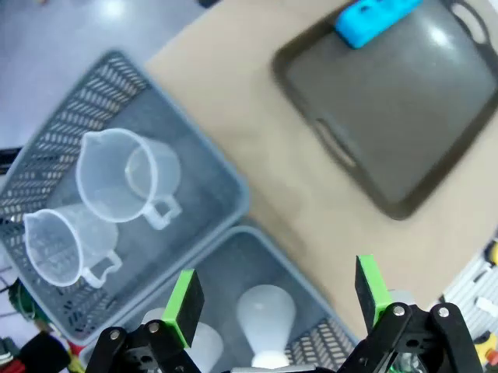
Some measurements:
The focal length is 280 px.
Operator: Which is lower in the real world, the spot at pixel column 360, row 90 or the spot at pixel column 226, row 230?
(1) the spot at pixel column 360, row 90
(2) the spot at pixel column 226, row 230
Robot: 1
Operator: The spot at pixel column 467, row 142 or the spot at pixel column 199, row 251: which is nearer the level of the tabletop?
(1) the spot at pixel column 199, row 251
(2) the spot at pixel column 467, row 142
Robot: 2
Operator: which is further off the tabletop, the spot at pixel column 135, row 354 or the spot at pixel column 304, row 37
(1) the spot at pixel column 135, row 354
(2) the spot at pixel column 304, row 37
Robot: 1
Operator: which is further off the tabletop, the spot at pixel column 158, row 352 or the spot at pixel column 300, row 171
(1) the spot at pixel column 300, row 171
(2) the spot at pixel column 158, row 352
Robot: 2
